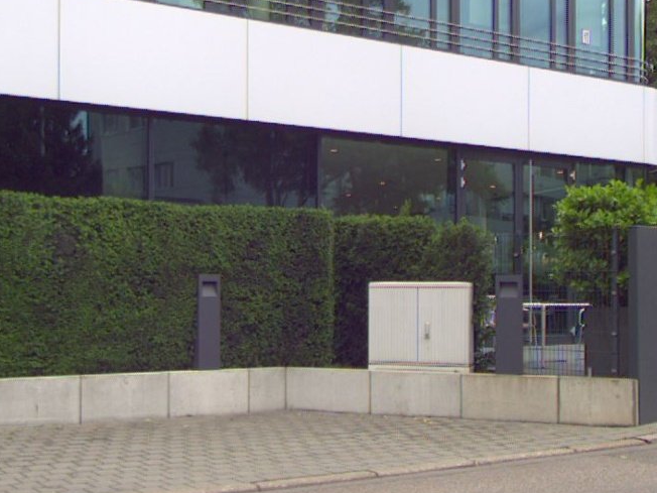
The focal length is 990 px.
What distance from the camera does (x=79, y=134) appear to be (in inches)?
1234

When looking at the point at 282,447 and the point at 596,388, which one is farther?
the point at 596,388

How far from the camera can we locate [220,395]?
10788 mm

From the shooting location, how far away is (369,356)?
36.3 feet

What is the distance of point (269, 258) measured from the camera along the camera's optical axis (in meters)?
11.2

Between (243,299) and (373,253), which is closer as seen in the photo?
(243,299)

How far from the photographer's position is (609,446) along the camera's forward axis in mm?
8881

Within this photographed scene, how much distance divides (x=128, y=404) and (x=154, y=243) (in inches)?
65.3

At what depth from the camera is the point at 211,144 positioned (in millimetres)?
35025

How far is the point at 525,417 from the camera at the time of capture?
10120mm

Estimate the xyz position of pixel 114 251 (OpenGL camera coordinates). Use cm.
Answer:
(-223, -5, -1017)

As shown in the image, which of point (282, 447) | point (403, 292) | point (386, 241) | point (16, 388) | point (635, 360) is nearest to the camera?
point (282, 447)

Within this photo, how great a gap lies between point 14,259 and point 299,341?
341 centimetres

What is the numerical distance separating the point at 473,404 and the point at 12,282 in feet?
16.1

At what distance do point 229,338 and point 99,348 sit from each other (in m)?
1.56

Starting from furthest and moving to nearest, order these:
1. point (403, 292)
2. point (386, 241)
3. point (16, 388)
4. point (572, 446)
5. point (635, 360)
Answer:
point (386, 241) > point (403, 292) > point (635, 360) > point (16, 388) > point (572, 446)

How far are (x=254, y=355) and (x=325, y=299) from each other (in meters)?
1.03

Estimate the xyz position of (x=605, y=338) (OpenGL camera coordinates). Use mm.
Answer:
(2882, -935, -10679)

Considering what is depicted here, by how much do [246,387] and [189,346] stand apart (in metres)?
0.81

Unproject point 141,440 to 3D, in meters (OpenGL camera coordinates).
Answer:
(-1.60, -1.59, -8.33)

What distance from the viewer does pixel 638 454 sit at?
850 cm

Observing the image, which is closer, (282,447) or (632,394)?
(282,447)

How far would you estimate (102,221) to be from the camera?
1014 centimetres
